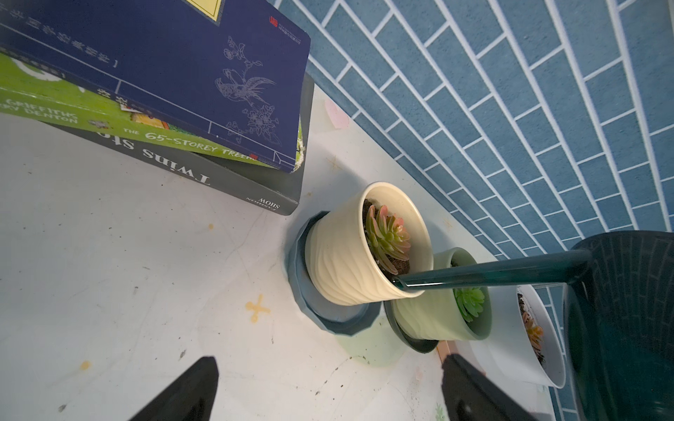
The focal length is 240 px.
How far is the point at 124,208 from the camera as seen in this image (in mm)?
181

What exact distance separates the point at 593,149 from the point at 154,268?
62.5 centimetres

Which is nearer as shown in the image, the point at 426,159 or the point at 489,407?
the point at 489,407

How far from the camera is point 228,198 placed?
23.2 centimetres

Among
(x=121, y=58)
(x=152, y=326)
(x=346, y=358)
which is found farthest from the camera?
(x=346, y=358)

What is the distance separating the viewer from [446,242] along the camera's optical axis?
1.606 ft

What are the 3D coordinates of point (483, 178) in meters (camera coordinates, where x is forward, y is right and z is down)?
(0.482, 0.315, -0.089)

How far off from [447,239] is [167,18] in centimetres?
51.7

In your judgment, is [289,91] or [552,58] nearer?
[289,91]

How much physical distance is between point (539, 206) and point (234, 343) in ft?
2.052

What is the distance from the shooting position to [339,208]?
0.739 feet

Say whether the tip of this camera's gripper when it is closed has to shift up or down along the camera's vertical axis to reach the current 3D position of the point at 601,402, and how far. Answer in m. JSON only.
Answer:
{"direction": "down", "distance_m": 0.024}

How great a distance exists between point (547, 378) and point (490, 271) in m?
0.246

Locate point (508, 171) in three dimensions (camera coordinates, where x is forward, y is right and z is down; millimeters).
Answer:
(458, 348, -97)

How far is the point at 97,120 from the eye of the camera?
0.144 meters

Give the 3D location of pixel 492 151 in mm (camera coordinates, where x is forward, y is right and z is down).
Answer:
(433, 300, -126)

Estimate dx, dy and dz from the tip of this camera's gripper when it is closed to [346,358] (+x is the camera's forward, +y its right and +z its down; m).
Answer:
(0.166, 0.018, 0.087)

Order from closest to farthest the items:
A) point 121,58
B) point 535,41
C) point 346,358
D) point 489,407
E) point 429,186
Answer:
point 489,407, point 121,58, point 346,358, point 535,41, point 429,186

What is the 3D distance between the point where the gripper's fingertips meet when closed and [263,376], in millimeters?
144

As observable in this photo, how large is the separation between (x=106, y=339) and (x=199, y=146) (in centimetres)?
13.7

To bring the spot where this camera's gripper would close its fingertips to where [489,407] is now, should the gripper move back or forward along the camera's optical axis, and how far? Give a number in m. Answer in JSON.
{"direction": "back", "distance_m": 0.034}

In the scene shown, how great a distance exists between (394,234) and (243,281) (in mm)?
146

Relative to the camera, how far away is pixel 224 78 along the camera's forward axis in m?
0.177

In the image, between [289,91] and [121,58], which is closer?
[121,58]

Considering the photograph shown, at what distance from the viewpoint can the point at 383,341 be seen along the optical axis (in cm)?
30.1

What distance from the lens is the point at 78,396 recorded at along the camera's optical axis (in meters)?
0.141

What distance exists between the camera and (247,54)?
0.192 metres
